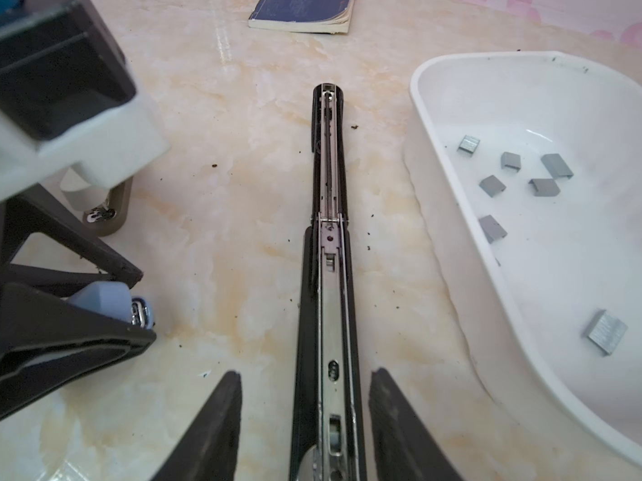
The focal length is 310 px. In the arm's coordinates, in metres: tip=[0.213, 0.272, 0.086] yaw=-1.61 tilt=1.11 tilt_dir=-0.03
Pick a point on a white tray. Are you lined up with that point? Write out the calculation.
White tray: at (625, 246)
Spot straight below the gripper: (302, 412)
Offset right in the picture ≈ 0.226 m
Offset up in the picture ≈ 0.090 m
Picture right, in the arm's axes = (cos(yaw), sin(yaw)) = (cos(-1.61), sin(-1.61)) = (-0.039, -0.999)
Picture up, in the arm's axes = (-sin(yaw), cos(yaw)) = (0.999, -0.039)
Move = offset right · picture right + offset up · picture up = 0.226 · (-0.039, -0.999) + 0.090 · (0.999, -0.039) = (0.081, -0.229) m
Target = tip + move = (0.213, 0.272) + (0.081, -0.229) = (0.294, 0.043) m
Distance to move = √(0.081² + (-0.229)²) = 0.243 m
Lined up (within 0.02 m)? 0.243 ≥ 0.02, so no
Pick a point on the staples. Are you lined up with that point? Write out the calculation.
Staples: at (544, 185)
Spot straight below the gripper: (302, 412)
Offset right in the picture ≈ 0.193 m
Offset up in the picture ≈ 0.142 m
Picture right, in the arm's axes = (cos(yaw), sin(yaw)) = (cos(-1.61), sin(-1.61)) = (-0.039, -0.999)
Picture up, in the arm's axes = (-sin(yaw), cos(yaw)) = (0.999, -0.039)
Move = offset right · picture right + offset up · picture up = 0.193 · (-0.039, -0.999) + 0.142 · (0.999, -0.039) = (0.134, -0.198) m
Target = tip + move = (0.213, 0.272) + (0.134, -0.198) = (0.347, 0.074) m
Distance to move = √(0.134² + (-0.198)²) = 0.239 m
Lined up (within 0.02 m)? 0.239 ≥ 0.02, so no
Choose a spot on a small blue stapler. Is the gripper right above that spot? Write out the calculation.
Small blue stapler: at (101, 301)
Spot straight below the gripper: (302, 412)
Offset right in the picture ≈ -0.100 m
Offset up in the picture ≈ 0.042 m
Picture right, in the arm's axes = (cos(yaw), sin(yaw)) = (cos(-1.61), sin(-1.61)) = (-0.039, -0.999)
Picture up, in the arm's axes = (-sin(yaw), cos(yaw)) = (0.999, -0.039)
Move = offset right · picture right + offset up · picture up = -0.100 · (-0.039, -0.999) + 0.042 · (0.999, -0.039) = (0.046, 0.098) m
Target = tip + move = (0.213, 0.272) + (0.046, 0.098) = (0.259, 0.370) m
Distance to move = √(0.046² + 0.098²) = 0.108 m
Lined up (within 0.02 m)? 0.108 ≥ 0.02, so no
